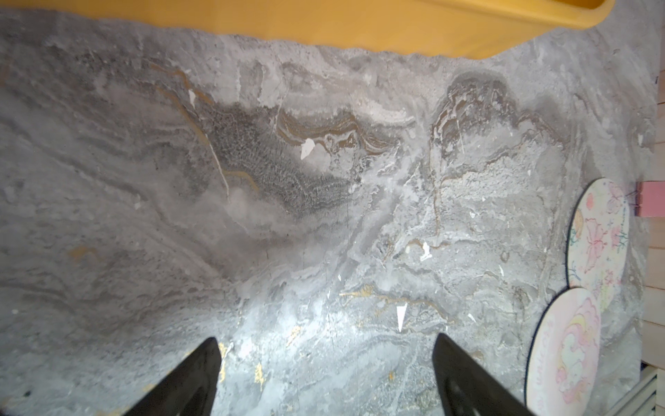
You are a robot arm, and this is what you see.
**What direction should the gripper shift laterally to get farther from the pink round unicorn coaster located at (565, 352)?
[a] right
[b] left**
b

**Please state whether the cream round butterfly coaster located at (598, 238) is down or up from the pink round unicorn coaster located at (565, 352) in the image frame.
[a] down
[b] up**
b

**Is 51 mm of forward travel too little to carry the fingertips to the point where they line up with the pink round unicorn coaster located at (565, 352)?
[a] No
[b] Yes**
b

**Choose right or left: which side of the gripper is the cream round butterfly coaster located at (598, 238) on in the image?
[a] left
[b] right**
b

